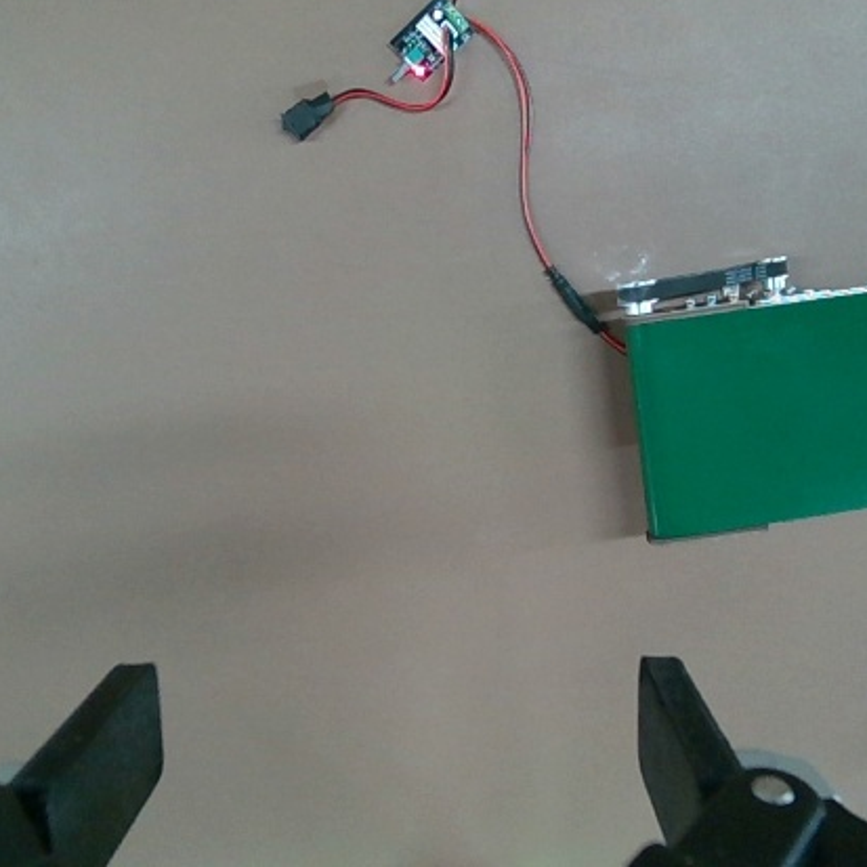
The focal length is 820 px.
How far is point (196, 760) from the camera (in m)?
0.661
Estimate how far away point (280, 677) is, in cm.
64.9
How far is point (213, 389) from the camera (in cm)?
61.1
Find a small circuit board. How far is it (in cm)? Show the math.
Pixel: (418, 43)
Edge pixels: (392, 73), (458, 12)
Span in pixels = sqrt((458 - 392)^2 + (73 - 12)^2) = 90 px
Actual span: about 6.1 cm
Distance = focal length * actual span / span in pixels = 820 * 6.1 / 90 = 55.6 cm
